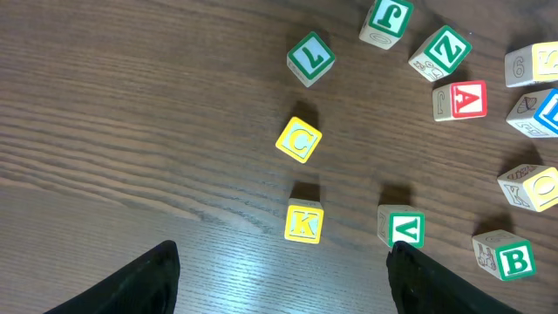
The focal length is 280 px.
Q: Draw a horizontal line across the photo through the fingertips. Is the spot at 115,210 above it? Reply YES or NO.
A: YES.
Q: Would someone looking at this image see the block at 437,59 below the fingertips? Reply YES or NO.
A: NO.
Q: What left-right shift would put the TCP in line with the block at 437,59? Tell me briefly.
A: Best guess: 12.9 centimetres right.
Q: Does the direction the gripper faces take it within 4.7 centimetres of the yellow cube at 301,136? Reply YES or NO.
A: YES
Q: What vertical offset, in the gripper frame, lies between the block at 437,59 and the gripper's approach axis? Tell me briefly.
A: 4.3 centimetres up in the tool frame.
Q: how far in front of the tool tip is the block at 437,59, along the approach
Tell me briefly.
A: 17.2 centimetres more.
